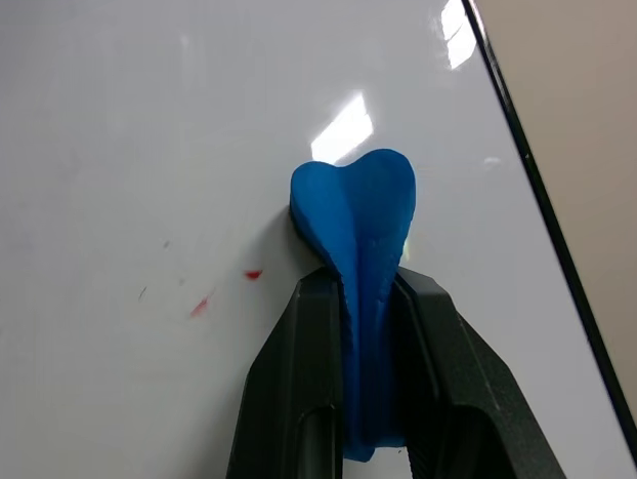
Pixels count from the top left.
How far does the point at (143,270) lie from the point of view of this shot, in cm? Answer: 9.7
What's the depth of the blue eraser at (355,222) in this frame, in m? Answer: 0.099
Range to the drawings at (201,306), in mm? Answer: 98
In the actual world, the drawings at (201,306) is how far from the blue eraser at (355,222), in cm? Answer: 4.3
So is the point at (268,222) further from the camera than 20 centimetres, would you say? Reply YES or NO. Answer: NO
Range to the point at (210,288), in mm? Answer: 99
